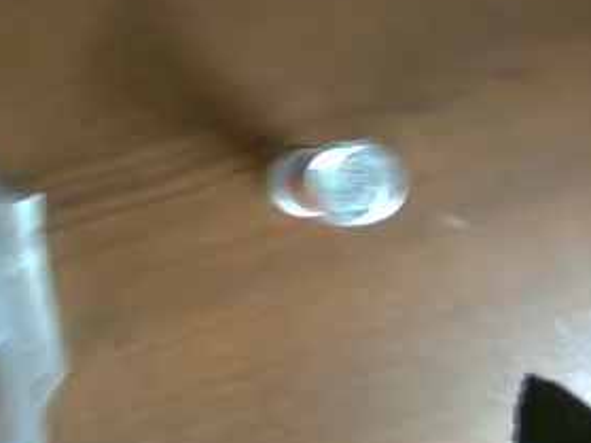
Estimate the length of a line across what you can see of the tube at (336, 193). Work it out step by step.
Actual size ≈ 2.7 cm
Opposite edges: (336, 143), (336, 225)
Size in the image = 225 - 143 = 82 px
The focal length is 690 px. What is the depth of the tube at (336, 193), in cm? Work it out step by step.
Distance from the camera = focal length × actual size / size in the image = 690 × 2.7 / 82 = 22.7 cm
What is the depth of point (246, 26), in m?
0.358
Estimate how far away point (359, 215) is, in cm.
22.3
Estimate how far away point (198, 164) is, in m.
0.358
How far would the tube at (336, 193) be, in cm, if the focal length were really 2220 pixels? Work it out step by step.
Distance from the camera = focal length × actual size / size in the image = 2220 × 2.7 / 82 = 73.1 cm
